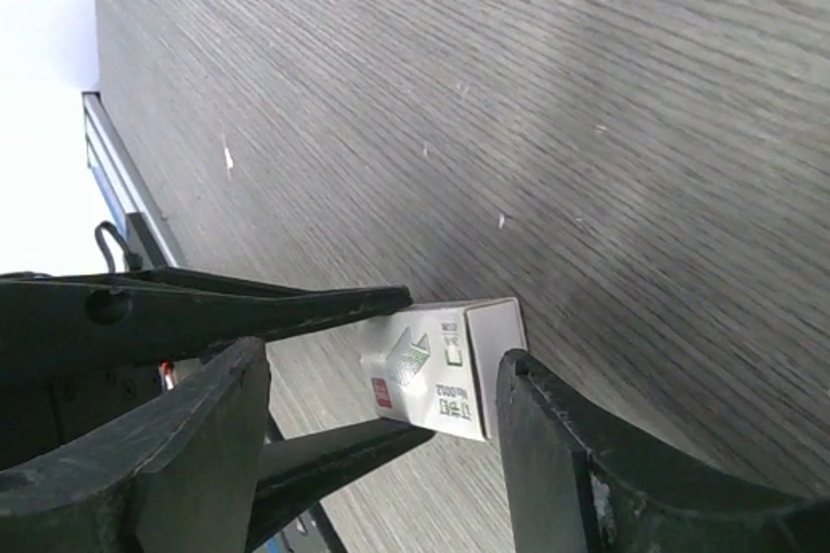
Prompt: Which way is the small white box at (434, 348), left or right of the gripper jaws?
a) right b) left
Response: a) right

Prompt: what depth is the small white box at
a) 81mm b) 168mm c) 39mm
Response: b) 168mm

